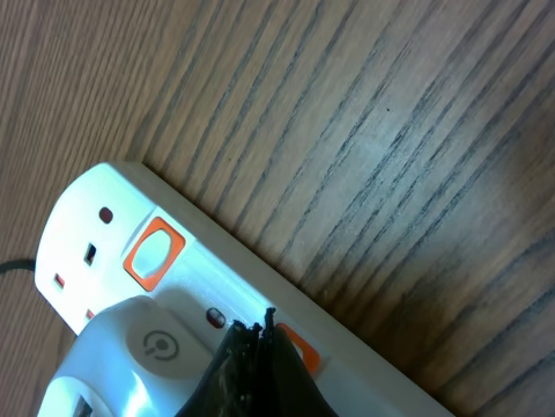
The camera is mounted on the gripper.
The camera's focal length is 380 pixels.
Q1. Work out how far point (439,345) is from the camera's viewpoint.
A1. 10.8 cm

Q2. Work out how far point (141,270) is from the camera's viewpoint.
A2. 12.3 cm

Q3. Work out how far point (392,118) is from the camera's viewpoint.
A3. 10.7 cm

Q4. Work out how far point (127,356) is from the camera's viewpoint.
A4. 8.7 cm

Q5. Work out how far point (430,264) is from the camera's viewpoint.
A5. 10.7 cm

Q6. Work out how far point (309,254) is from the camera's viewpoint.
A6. 12.3 cm

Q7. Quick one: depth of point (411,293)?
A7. 11.0 cm

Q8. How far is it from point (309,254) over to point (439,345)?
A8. 4.6 cm

